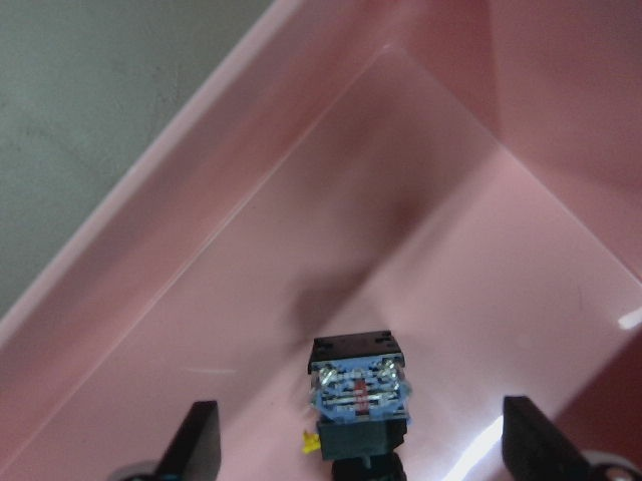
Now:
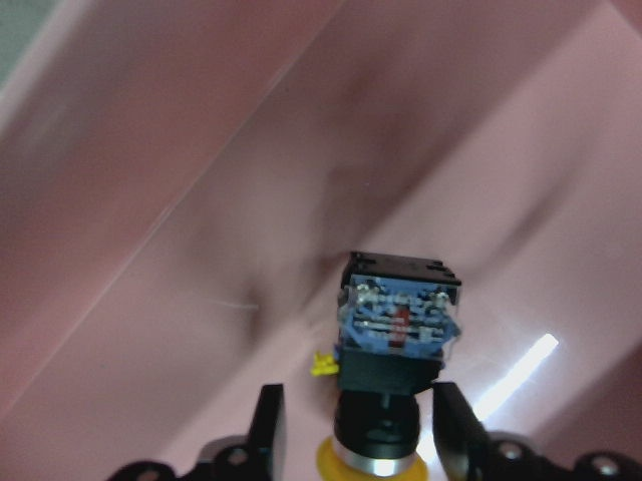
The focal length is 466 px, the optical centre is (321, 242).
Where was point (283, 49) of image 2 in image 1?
[262, 170]
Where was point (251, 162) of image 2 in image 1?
[234, 257]
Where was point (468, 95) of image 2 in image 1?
[411, 206]
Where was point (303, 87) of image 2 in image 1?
[278, 197]
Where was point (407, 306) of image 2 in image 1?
[362, 378]
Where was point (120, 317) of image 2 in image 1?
[114, 389]
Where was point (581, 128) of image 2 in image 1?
[501, 232]
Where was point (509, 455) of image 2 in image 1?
on the gripper
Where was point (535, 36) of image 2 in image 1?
[461, 162]
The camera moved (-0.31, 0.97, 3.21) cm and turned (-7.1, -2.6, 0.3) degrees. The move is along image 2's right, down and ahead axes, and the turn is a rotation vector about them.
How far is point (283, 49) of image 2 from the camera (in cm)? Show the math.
Match in image 1: (262, 170)
Lens distortion: small
With the camera's turn undone = (262, 170) rotated by (7.1, 2.6, -0.3) degrees = (282, 110)
Disparity in y = 110 − 49 = 61 px
Pixels from centre = 110 − 242 = -132 px
Depth = (focal length × move down − pixels from centre × move ahead) ÷ disparity = (466 × 0.97 − (-132) × 3.21) ÷ 61 = (452.02 − (-423.72)) ÷ 61 = 875.74 ÷ 61 = 14.4 cm
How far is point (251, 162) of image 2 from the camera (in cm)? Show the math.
Match in image 1: (234, 257)
Lens distortion: small
With the camera's turn undone = (234, 257) rotated by (7.1, 2.6, -0.3) degrees = (255, 200)
Disparity in y = 200 − 162 = 38 px
Pixels from centre = 200 − 242 = -42 px
Depth = (focal length × move down − pixels from centre × move ahead) ÷ disparity = (466 × 0.97 − (-42) × 3.21) ÷ 38 = (452.02 − (-134.82)) ÷ 38 = 586.84 ÷ 38 = 15.4 cm
